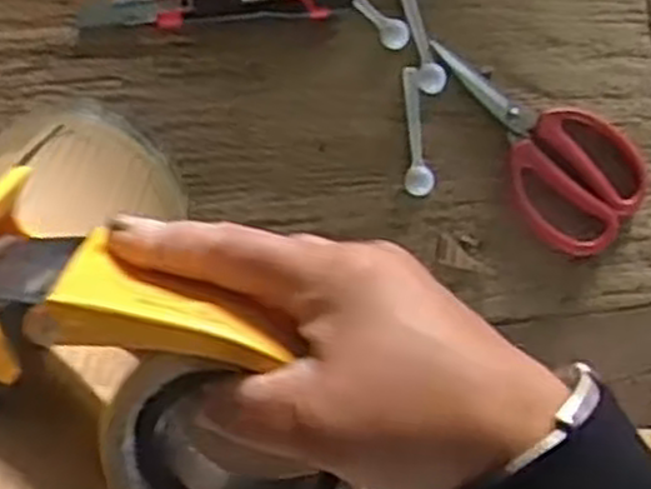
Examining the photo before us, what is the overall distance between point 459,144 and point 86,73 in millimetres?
266

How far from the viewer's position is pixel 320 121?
2.199ft

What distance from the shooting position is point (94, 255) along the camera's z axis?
316 mm

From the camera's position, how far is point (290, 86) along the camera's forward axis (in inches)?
26.15

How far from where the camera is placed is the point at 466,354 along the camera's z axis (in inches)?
11.07

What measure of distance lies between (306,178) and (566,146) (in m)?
0.194

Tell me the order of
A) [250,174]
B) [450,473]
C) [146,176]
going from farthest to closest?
[250,174]
[146,176]
[450,473]

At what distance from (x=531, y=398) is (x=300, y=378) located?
0.069 metres

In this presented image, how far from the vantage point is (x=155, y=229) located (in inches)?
12.25

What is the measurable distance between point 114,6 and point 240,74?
0.314 feet

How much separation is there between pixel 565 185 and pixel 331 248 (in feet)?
1.424

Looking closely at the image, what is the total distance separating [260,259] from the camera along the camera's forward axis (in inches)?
11.76

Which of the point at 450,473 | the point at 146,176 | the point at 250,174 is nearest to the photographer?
the point at 450,473

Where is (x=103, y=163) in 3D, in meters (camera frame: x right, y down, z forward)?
(-0.118, -0.043, 0.504)

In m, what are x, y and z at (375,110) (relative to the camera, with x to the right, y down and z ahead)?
(0.036, -0.095, 0.679)

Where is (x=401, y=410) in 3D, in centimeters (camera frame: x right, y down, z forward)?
(2.2, 4.8, 27.1)

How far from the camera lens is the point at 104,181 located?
486 millimetres

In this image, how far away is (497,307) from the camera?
68.8cm

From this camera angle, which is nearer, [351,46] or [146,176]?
[146,176]

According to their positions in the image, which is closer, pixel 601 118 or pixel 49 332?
pixel 49 332

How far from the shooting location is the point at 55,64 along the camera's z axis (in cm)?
64.4

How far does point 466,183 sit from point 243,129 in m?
0.166

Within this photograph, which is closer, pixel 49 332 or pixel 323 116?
pixel 49 332
